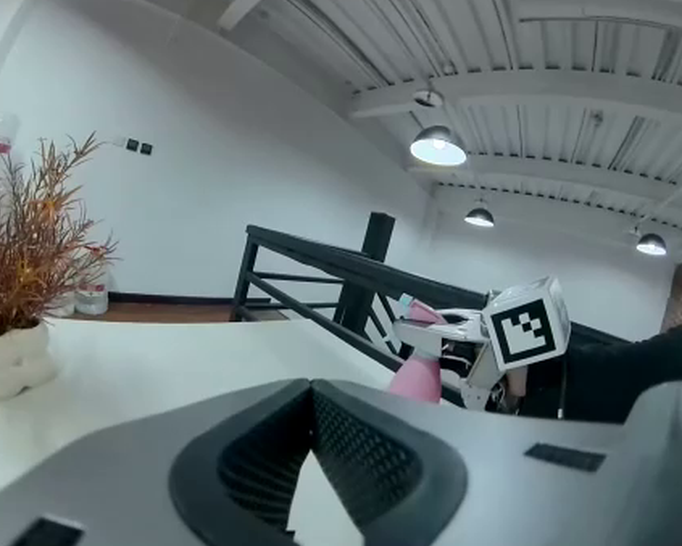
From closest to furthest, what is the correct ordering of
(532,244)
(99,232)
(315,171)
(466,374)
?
1. (466,374)
2. (99,232)
3. (315,171)
4. (532,244)

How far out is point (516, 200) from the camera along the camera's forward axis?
402.1 centimetres

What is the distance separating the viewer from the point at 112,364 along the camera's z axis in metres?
0.26

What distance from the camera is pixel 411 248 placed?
489.8 centimetres

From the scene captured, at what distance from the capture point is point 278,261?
2.63 meters

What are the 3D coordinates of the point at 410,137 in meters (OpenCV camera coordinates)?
(1.188, -2.219, 3.654)

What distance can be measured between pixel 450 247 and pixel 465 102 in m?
2.90

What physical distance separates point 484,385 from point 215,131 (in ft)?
8.19

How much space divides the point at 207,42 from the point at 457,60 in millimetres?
2394

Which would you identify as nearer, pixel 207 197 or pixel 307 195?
pixel 207 197

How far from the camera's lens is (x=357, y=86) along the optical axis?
2623mm

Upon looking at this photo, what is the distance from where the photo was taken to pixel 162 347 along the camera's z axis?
35.6 cm

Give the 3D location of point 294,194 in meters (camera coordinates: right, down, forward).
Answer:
(-0.532, -0.917, 2.680)

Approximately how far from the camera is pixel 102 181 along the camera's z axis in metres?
1.30

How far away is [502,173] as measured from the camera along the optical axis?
3.45 meters

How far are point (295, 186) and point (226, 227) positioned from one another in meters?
0.94

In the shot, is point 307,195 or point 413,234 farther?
point 413,234

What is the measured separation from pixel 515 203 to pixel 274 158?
432.9cm

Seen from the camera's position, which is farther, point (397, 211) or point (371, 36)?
point (397, 211)

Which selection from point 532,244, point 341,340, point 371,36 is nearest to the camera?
point 341,340

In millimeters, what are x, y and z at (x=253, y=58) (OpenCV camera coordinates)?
(-809, -2117, 1791)

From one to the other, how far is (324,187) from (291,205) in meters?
0.56

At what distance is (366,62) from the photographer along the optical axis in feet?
6.99
